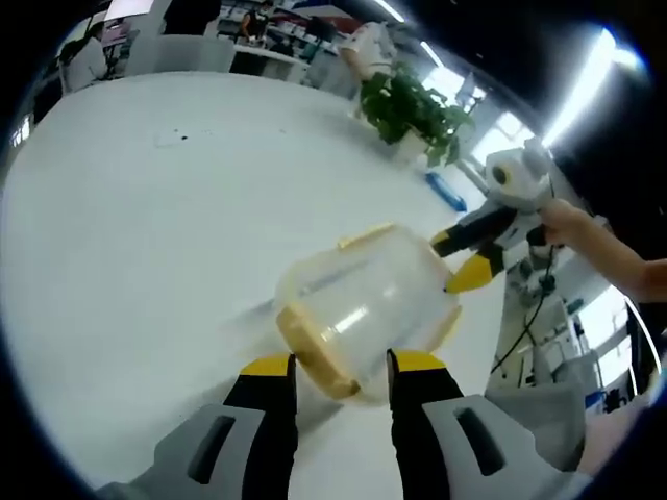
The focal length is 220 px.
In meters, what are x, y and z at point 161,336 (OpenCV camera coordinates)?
(-0.135, 0.065, 0.116)

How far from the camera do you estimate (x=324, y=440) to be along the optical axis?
12.8 centimetres

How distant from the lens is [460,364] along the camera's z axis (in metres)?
0.25

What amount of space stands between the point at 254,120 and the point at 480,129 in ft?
14.77

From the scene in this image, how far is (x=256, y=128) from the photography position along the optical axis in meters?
0.37

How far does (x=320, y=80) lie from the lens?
4.135ft

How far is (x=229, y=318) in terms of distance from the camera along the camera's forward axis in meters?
0.16

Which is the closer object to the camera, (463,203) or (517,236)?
(517,236)

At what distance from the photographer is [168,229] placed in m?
0.17

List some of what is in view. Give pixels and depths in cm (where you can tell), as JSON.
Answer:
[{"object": "yellow latch", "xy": [310, 349], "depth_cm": 10.8}, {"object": "clear plastic food container", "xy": [360, 307]}]

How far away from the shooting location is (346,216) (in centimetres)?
32.2

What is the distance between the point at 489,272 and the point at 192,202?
314 mm

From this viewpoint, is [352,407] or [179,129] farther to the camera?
[179,129]

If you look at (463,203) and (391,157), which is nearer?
(391,157)

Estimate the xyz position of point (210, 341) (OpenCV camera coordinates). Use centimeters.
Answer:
(-10.0, 7.0, 13.8)

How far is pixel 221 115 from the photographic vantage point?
0.34m

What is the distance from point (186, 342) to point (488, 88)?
16.766 feet

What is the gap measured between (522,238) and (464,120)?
0.56 meters
